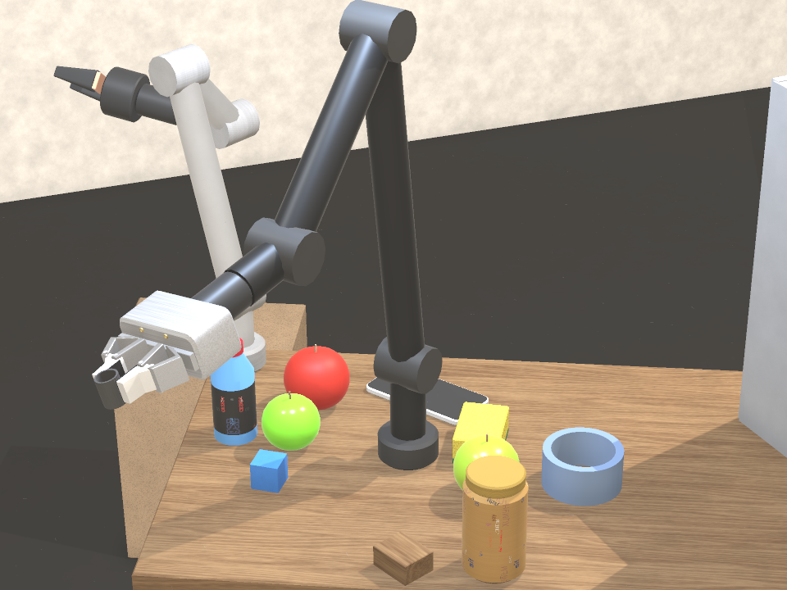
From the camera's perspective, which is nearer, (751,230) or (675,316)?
(675,316)

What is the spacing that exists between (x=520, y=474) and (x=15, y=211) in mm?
3343

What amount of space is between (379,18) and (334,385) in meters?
0.562

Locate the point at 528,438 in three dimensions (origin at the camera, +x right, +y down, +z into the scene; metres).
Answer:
(0.167, 0.178, 2.223)

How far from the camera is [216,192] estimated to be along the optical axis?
7.485 feet

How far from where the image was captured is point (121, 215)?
4990 millimetres

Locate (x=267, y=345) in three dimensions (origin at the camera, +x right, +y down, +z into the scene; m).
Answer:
(-0.239, 0.096, 3.410)

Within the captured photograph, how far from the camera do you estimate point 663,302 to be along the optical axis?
4523 mm

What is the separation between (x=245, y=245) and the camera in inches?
70.80

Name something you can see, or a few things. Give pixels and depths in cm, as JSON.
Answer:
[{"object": "block", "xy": [403, 558], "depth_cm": 196.3}, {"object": "bottle", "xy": [234, 401], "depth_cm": 218.4}]

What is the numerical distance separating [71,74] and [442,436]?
0.688 meters

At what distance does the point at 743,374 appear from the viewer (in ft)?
7.300

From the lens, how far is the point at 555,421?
2258mm

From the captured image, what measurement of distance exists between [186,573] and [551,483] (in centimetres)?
43.9

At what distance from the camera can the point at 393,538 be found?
199.5 cm

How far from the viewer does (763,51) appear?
5.741 m

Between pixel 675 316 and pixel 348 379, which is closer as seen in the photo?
pixel 348 379

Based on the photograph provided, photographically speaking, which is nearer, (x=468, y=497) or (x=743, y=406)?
(x=468, y=497)
